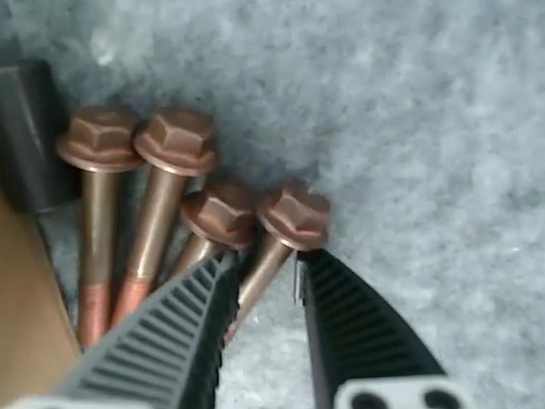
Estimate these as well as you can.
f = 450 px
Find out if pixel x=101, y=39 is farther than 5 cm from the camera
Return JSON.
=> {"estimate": true}
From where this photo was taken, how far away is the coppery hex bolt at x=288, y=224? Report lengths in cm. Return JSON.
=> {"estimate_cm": 11.3}
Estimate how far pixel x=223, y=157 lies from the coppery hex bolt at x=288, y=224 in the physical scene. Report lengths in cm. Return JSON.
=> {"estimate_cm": 2.5}
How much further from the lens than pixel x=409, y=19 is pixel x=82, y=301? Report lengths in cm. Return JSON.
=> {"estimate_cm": 3.1}
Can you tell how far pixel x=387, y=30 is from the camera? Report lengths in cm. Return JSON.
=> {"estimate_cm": 10.1}
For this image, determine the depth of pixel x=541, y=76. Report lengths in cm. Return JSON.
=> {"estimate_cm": 10.1}
